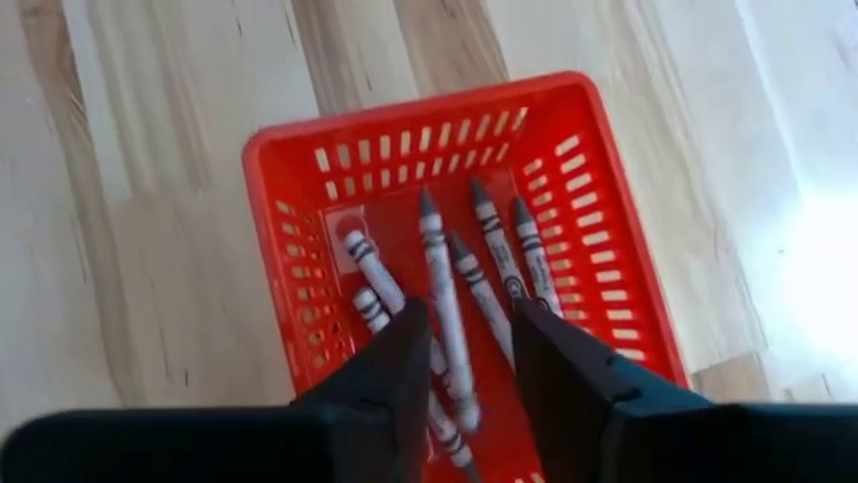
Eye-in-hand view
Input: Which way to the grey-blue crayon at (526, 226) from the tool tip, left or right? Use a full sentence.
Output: Compared with the jaws, the grey-blue crayon at (526, 226) is off to the right.
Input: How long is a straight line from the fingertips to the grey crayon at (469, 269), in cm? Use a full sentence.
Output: The grey crayon at (469, 269) lies roughly 6.9 cm from the fingertips.
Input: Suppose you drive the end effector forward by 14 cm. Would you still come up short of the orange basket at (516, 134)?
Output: nope
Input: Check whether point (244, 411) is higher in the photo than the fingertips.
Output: Nope.
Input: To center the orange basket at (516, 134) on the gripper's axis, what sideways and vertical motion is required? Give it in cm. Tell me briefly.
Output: You'd move 1.9 cm to the right and 3.6 cm up.
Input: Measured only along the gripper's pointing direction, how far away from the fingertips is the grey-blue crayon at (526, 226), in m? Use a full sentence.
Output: For the fingertips to be even with the grey-blue crayon at (526, 226), the arm must advance 0.078 m.
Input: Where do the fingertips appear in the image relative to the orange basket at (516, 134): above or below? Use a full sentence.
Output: In the image, the fingertips are below the orange basket at (516, 134).
